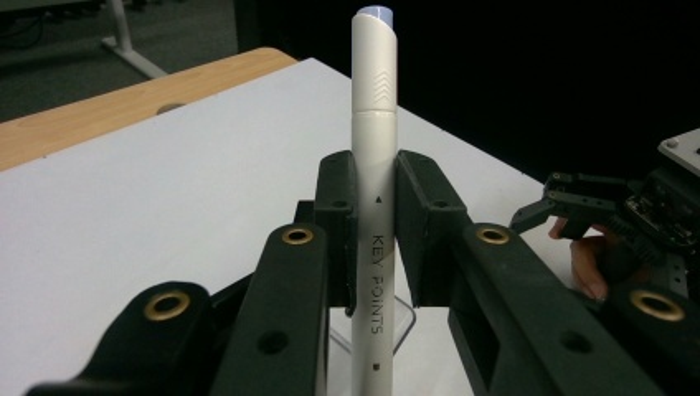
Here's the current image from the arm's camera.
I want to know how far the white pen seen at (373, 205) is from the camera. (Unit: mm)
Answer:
105 millimetres
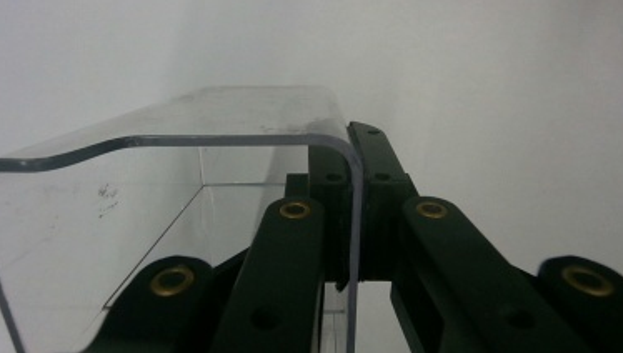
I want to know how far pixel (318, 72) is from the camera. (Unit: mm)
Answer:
209 millimetres
